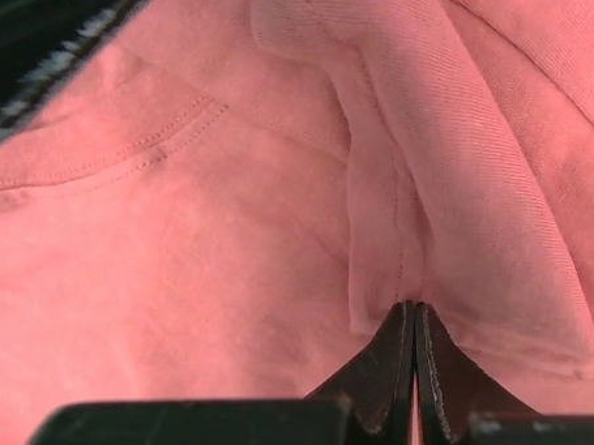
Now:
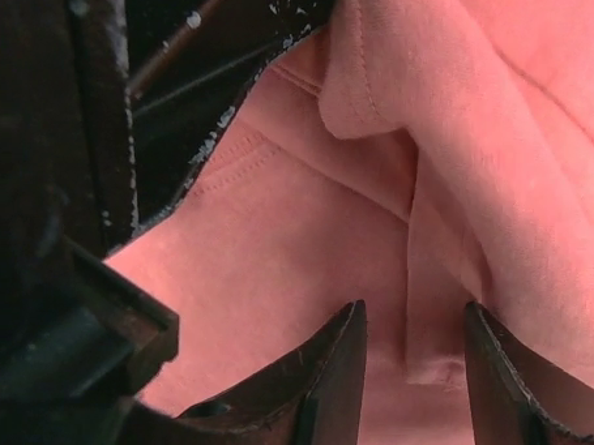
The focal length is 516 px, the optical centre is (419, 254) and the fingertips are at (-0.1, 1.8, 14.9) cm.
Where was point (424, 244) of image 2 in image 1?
[363, 189]
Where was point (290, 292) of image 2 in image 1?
[250, 245]
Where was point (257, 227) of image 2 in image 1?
[214, 184]
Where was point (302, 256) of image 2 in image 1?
[256, 209]
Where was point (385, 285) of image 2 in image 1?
[335, 232]
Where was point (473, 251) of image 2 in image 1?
[409, 196]
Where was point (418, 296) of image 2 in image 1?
[360, 245]
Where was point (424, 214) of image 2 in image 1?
[361, 157]
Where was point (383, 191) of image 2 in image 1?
[323, 135]
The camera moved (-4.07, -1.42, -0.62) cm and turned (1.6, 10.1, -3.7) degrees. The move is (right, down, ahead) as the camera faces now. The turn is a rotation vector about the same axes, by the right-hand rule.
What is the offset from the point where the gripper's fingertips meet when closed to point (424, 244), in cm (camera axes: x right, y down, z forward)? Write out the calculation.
Match in image 1: (363, 189)
Lens distortion: small
With the camera's turn undone = (363, 189) rotated by (-1.6, -10.1, 3.7) degrees = (273, 195)
Shift in x = 273 - 424 = -151 px
Pixels from centre = 273 - 419 = -146 px
Depth = (focal length × move right - pixels from centre × move ahead) / shift = (516 × (-4.07) - (-146) × (-0.62)) / (-151) = (-2100.12 - 90.52) / (-151) = -2190.64 / (-151) = 14.5 cm
Right of the camera = (x - centre x) × depth / focal length = (424 - 419) × 14.5 / 516 = 0.1 cm
Down from the camera = (y - centre y) × depth / focal length = (244 - 254) × 14.5 / 516 = -0.3 cm
Offset = (right, down, depth) - fingertips = (0.1, -0.3, 14.5) - (-0.1, 1.8, 14.9) = (0.2, -2.1, -0.4) cm
Would the fingertips close on that exact spot? maybe
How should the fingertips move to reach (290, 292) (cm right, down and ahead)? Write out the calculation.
Match in image 1: (250, 245)
Lens distortion: small
With the camera's turn undone = (250, 245) rotated by (-1.6, -10.1, 3.7) degrees = (143, 244)
Shift in x = 143 - 290 = -147 px
Pixels from centre = 143 - 419 = -276 px
Depth = (focal length × move right - pixels from centre × move ahead) / shift = (516 × (-4.07) - (-276) × (-0.62)) / (-147) = (-2100.12 - 171.12) / (-147) = -2271.24 / (-147) = 15.5 cm
Right of the camera = (x - centre x) × depth / focal length = (290 - 419) × 15.5 / 516 = -3.9 cm
Down from the camera = (y - centre y) × depth / focal length = (292 - 254) × 15.5 / 516 = 1.1 cm
Offset = (right, down, depth) - fingertips = (-3.9, 1.1, 15.5) - (-0.1, 1.8, 14.9) = (-3.8, -0.7, 0.6) cm
Would the fingertips close on that exact spot? maybe
